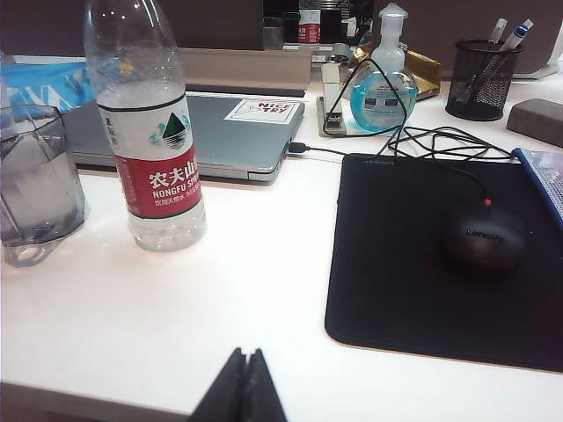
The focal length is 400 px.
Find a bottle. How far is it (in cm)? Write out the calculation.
Position in the image: (134, 63)
Edges: (106, 131), (187, 112)
Apparent size = √((187 - 106)² + (131 - 112)²) = 83 px
Physical size ≈ 5.8 cm
Distance from the camera = focal length · physical size / apparent size = 400 · 5.8 / 83 = 28.0 cm
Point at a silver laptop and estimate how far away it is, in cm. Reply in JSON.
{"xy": [243, 135], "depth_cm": 49.7}
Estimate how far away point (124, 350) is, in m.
0.26
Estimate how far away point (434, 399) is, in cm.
22.8
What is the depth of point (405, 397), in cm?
22.9
